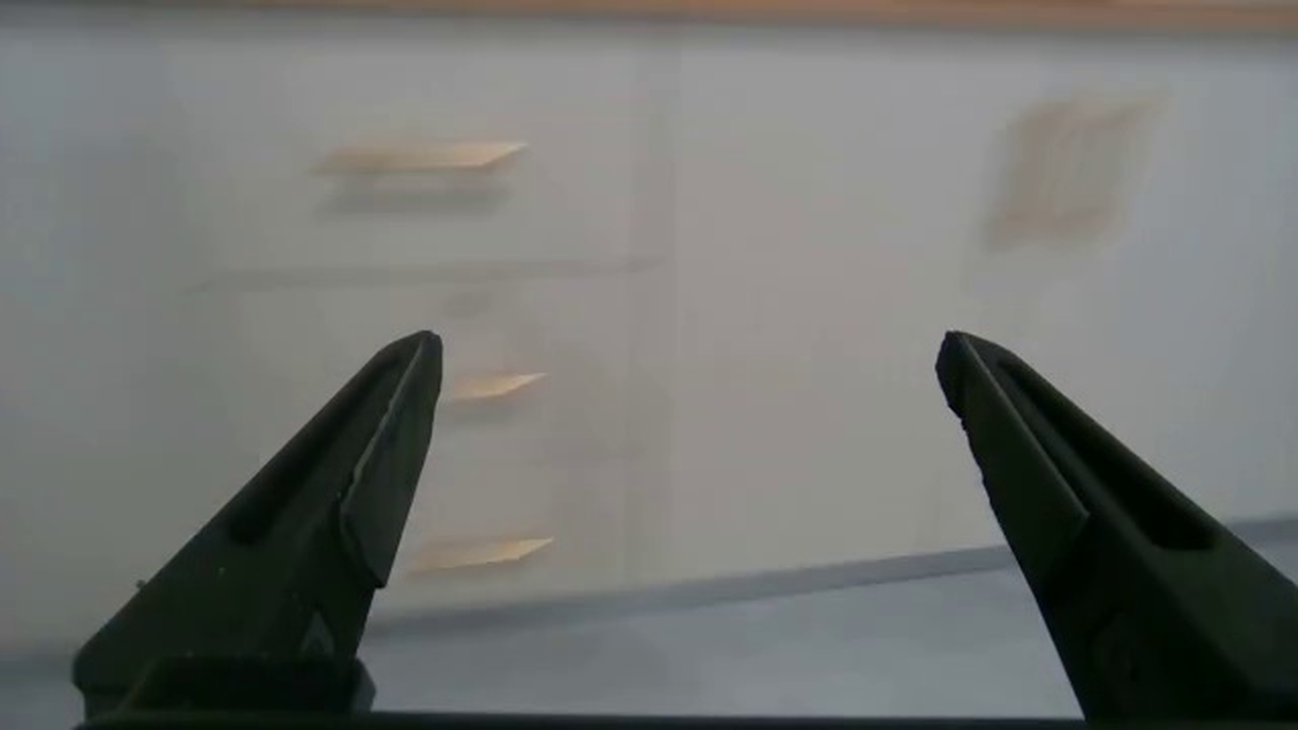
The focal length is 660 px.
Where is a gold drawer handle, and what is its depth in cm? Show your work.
Position in the image: (475, 155)
Opposite edges: (319, 164), (513, 154)
Apparent size = sqrt((513 - 319)**2 + (164 - 154)**2) = 194 px
Actual size ~ 15.7 cm
Depth = focal length * actual size / apparent size = 660 * 15.7 / 194 = 53.4 cm
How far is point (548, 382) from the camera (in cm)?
66.9
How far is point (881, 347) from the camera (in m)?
0.714
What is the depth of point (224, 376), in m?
0.622
